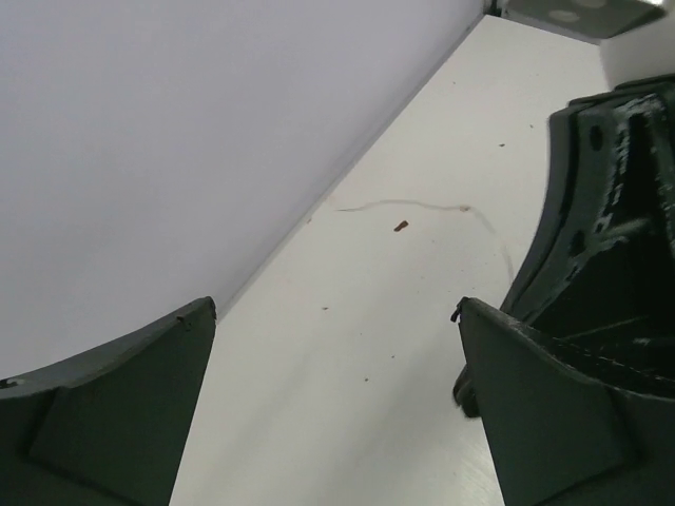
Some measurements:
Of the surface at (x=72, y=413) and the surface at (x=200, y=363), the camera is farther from the surface at (x=200, y=363).
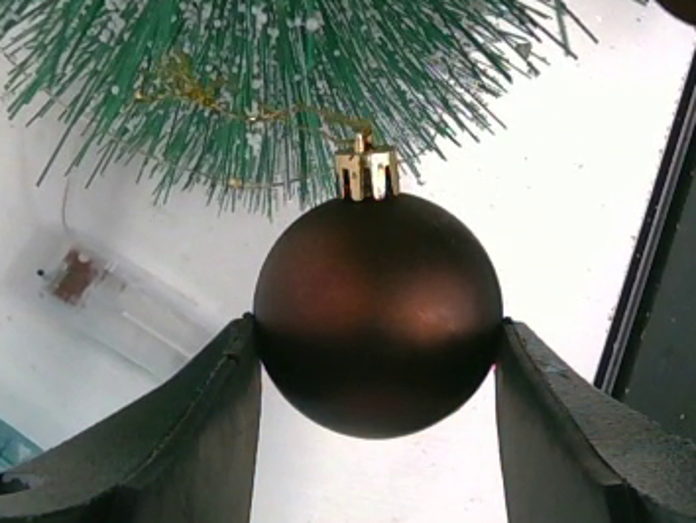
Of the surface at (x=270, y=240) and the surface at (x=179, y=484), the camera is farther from the surface at (x=270, y=240).
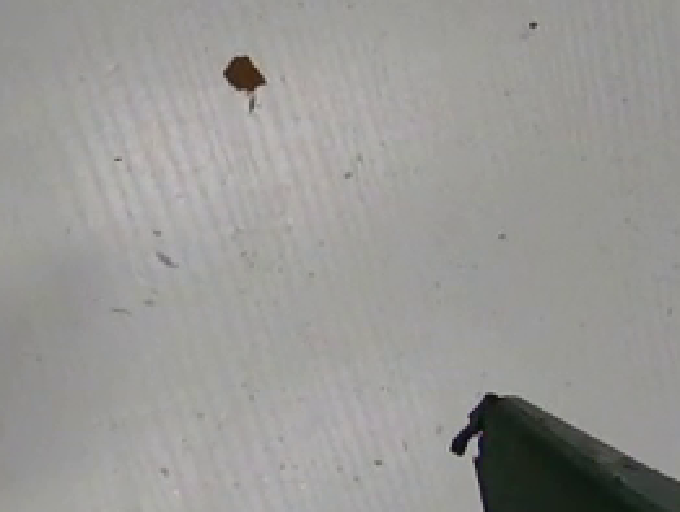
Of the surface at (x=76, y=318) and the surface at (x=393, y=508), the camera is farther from the surface at (x=393, y=508).
